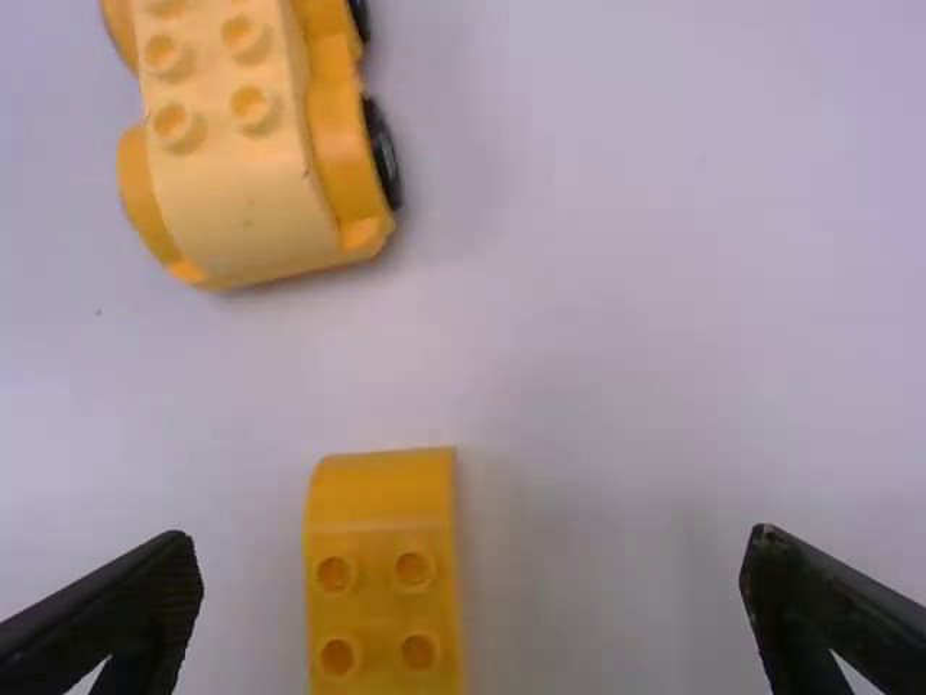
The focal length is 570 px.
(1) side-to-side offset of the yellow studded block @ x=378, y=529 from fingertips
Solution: 18 mm to the left
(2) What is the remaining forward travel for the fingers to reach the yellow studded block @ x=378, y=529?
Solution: 15 mm
